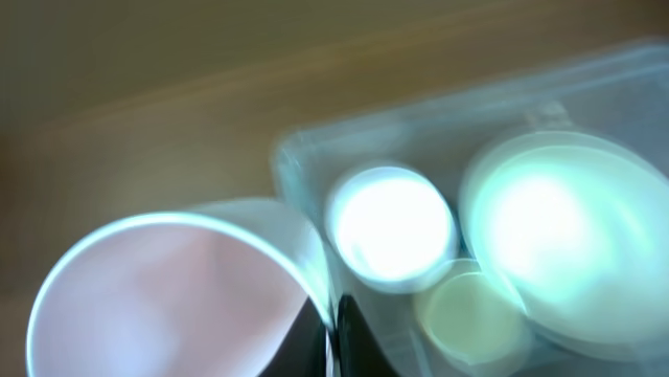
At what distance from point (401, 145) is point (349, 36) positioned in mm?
206

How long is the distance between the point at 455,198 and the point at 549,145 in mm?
113

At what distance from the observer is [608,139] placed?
0.417 metres

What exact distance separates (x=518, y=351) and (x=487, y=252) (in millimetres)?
101

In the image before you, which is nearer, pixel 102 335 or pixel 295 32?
pixel 102 335

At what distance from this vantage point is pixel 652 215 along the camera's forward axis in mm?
323

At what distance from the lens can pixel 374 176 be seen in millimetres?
347

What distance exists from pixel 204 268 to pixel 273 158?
12.39 inches

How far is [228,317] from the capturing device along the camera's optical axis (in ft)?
0.498

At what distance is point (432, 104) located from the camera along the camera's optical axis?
46.2 cm

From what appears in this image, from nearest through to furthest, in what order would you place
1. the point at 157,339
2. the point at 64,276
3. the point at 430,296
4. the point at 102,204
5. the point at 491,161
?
the point at 64,276
the point at 157,339
the point at 430,296
the point at 491,161
the point at 102,204

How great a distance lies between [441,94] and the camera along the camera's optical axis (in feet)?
1.528

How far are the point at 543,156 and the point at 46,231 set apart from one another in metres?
0.623

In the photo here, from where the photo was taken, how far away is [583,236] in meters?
0.350

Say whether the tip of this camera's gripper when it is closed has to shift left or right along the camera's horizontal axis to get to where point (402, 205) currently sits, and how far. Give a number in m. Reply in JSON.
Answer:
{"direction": "right", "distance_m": 0.068}

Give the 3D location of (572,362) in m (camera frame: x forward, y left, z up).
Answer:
(0.332, -0.235, -0.171)

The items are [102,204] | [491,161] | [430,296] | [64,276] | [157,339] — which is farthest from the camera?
[102,204]

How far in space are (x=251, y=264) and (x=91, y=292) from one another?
0.070 meters

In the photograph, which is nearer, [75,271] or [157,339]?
[75,271]

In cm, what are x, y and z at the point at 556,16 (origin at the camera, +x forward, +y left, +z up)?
(49.6, -32.8, 25.5)

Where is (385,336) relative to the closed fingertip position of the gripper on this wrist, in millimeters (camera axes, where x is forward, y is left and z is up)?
(263, -54, -122)

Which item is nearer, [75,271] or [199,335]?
[75,271]

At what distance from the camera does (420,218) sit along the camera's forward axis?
12.93 inches

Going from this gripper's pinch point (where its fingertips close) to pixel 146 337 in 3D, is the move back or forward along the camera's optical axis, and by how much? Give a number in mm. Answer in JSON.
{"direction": "forward", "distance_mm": 24}

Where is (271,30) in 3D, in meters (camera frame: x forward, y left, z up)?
(0.510, 0.096, 0.239)

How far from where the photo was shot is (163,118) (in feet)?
1.651

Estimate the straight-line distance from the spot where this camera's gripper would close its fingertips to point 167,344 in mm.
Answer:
72
